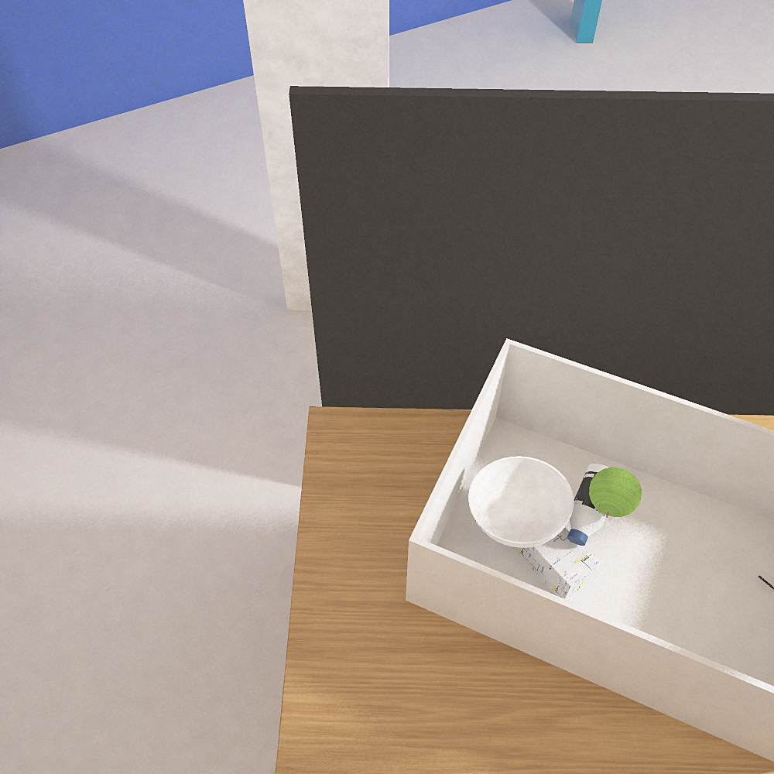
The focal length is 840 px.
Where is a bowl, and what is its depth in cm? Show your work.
Position in the image: (521, 501)
Edge pixels: (469, 502), (573, 502)
Apparent size = 573 - 469 = 104 px
Actual size: about 16.1 cm
Depth = focal length * actual size / apparent size = 840 * 16.1 / 104 = 130.0 cm
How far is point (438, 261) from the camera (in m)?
1.57
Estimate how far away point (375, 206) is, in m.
1.46
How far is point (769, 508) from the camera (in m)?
1.41
